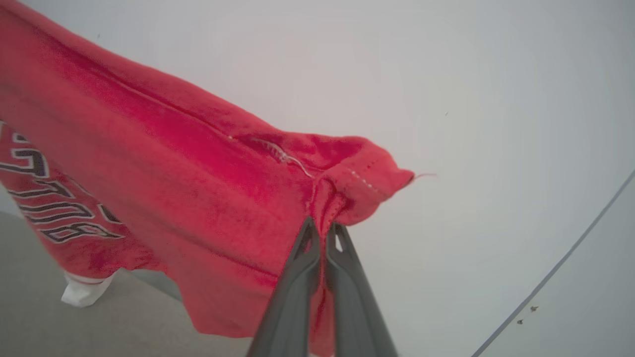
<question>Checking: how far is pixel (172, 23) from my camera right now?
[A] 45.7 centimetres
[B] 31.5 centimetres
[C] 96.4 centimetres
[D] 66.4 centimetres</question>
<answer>[A] 45.7 centimetres</answer>
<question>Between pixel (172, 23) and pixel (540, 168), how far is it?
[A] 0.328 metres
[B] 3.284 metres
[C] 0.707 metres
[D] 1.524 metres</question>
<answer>[C] 0.707 metres</answer>
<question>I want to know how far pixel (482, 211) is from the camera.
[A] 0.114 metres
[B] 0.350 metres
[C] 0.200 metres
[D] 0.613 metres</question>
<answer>[B] 0.350 metres</answer>
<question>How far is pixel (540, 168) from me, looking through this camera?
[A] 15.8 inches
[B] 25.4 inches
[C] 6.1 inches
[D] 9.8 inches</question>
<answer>[A] 15.8 inches</answer>
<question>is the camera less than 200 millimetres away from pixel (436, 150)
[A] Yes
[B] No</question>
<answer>[B] No</answer>
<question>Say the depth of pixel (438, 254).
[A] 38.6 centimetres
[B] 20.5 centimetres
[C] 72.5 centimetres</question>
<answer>[A] 38.6 centimetres</answer>
